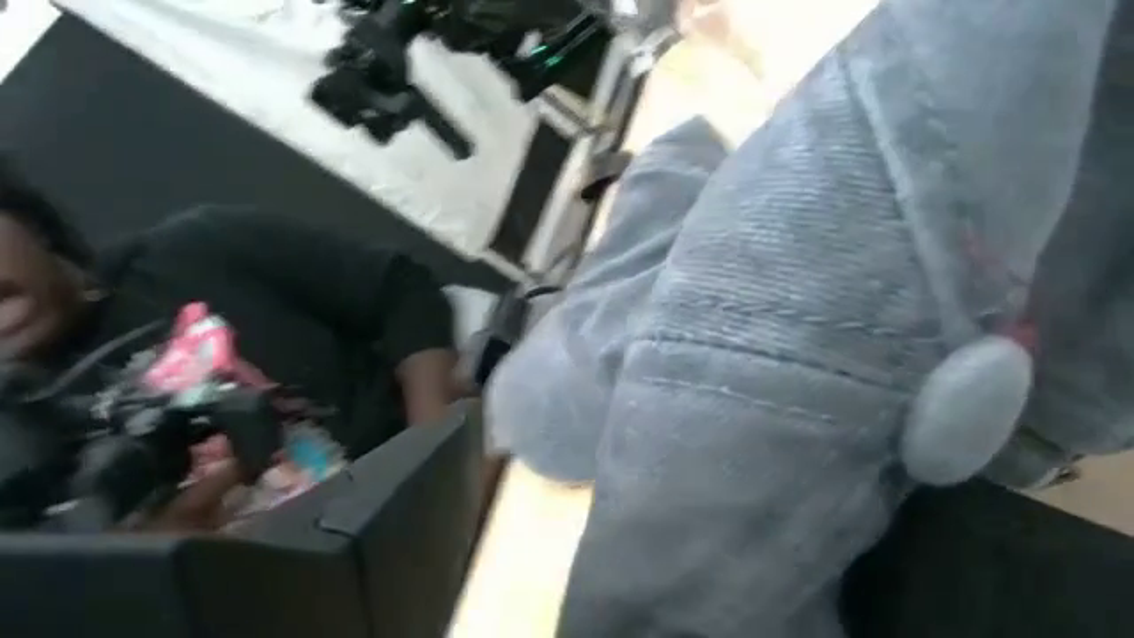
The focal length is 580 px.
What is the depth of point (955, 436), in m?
0.062
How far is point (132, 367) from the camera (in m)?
0.561
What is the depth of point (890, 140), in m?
0.064
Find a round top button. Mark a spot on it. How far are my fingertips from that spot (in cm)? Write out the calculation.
Where the fingertips would meet: pixel (623, 421), depth ≈ 10.9 cm
Round top button: pixel (968, 412), depth ≈ 6.2 cm
Ahead = object depth - fingertip depth = 6.2 - 10.9 = -4.7 cm
Right of the fingertips ≈ 3.3 cm
Down from the fingertips ≈ -0.9 cm
Distance = √(ahead² + right² + down²) = √((-4.7)² + 3.3² + (-0.9)²) = 5.8 cm
